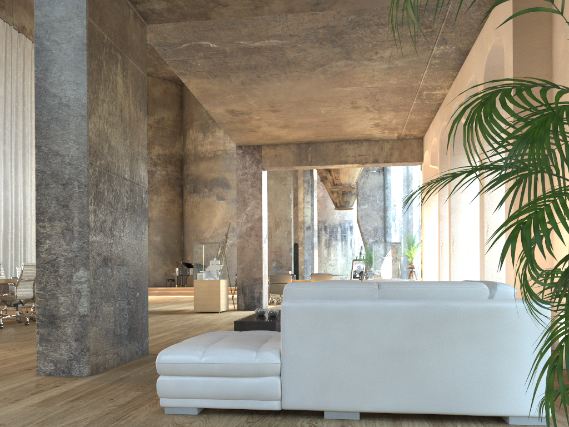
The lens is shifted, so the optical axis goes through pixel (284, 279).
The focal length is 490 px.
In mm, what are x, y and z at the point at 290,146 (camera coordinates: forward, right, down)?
(11269, 147, -3069)

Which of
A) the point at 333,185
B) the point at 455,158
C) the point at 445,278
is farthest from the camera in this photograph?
the point at 333,185

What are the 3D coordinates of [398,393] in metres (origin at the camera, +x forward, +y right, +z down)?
(2.50, 0.59, 0.58)

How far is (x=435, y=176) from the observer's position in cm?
1091

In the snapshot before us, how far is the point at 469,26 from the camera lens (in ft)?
19.9

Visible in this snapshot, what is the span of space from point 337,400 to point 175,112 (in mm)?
27042

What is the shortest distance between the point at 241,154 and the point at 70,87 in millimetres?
7837

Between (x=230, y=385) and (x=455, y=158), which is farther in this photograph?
(x=455, y=158)

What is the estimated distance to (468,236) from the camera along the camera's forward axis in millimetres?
8030

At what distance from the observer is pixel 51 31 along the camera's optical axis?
12.4ft

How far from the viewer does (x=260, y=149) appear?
1137 centimetres

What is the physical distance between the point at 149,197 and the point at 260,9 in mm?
22651

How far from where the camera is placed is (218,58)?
271 inches

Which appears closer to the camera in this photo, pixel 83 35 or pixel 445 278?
pixel 83 35

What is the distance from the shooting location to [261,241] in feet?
37.3

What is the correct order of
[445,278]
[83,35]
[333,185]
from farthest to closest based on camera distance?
[333,185] → [445,278] → [83,35]

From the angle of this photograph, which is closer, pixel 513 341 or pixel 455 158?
pixel 513 341

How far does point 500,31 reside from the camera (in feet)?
17.7

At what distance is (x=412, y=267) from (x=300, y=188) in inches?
275

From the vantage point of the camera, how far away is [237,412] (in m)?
2.70

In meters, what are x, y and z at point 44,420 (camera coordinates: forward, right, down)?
(2.58, -1.27, 0.74)

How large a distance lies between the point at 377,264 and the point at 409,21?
5397cm

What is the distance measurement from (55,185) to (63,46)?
107 cm
